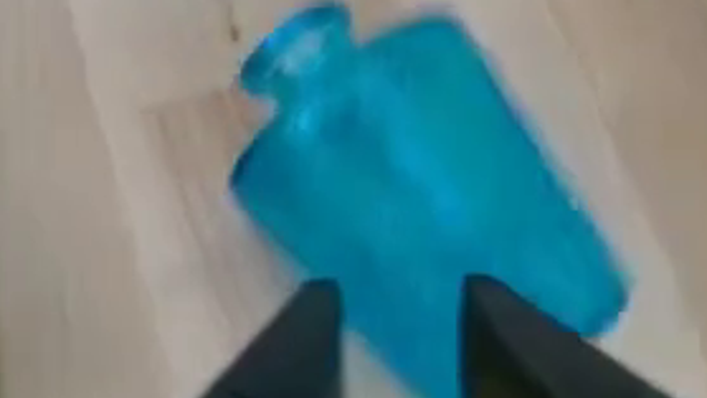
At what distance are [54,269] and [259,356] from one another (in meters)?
0.171

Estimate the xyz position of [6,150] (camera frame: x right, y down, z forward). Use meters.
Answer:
(-0.103, -0.014, 0.241)

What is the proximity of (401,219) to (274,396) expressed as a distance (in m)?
0.105

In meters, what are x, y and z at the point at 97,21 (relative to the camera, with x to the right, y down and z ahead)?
(-0.079, -0.055, 0.252)

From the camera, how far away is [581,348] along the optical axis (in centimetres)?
8.1

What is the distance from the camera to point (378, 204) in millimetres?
174

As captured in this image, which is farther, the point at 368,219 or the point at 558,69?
the point at 558,69

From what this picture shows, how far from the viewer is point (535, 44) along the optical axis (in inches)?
9.84

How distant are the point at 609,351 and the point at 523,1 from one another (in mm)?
107

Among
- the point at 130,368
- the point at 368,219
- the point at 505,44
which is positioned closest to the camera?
the point at 368,219

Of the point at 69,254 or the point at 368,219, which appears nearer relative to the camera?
the point at 368,219

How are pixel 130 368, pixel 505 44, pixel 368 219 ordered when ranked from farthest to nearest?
pixel 505 44 → pixel 130 368 → pixel 368 219

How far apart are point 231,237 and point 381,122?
77 millimetres

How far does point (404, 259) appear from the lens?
0.175 m

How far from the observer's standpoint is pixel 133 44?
250 millimetres

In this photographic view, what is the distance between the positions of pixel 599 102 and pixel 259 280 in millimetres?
112

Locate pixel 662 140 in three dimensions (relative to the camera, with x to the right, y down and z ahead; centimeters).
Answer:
(9.0, -1.7, 24.2)

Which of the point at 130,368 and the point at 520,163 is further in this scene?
the point at 130,368

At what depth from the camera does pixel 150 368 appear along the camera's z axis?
0.736ft

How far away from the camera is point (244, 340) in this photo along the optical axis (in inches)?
8.89

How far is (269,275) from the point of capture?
0.231 m

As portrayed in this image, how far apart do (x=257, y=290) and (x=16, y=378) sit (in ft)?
0.229

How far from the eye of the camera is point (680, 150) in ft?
0.791
